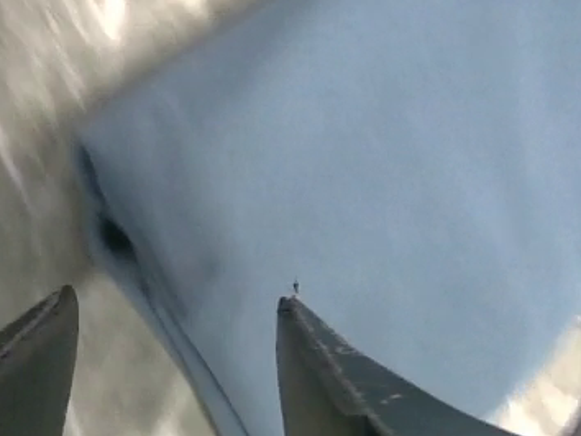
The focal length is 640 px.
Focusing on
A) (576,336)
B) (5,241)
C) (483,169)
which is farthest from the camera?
(576,336)

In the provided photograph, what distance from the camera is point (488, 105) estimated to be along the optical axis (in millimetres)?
255

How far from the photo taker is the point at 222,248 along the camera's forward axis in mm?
179

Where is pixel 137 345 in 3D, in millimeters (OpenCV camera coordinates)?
(-47, 39, 190)

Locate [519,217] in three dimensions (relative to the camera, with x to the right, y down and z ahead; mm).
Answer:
(94, 0, 280)

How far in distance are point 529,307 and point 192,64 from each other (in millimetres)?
192

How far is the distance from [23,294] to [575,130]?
245mm

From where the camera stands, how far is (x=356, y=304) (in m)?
0.22

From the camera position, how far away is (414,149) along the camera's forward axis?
0.23 meters

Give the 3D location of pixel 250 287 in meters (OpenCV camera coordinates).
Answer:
(-0.012, 0.020, 0.189)

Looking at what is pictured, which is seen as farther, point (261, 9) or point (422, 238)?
point (422, 238)

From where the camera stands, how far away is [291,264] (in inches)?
7.83

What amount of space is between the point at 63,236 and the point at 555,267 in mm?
222

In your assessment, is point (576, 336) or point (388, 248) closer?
point (388, 248)

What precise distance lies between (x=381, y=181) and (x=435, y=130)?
0.106ft

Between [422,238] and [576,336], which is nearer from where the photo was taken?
[422,238]

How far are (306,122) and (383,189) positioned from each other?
0.04 metres

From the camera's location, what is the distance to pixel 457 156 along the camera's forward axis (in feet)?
0.82

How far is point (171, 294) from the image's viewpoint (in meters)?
0.17

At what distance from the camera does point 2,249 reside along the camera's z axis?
0.506ft

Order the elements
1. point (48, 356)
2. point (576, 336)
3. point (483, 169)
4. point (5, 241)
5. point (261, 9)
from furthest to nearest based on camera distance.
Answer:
point (576, 336) → point (483, 169) → point (261, 9) → point (5, 241) → point (48, 356)

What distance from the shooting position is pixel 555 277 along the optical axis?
0.987ft

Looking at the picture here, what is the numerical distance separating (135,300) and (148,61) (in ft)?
0.23
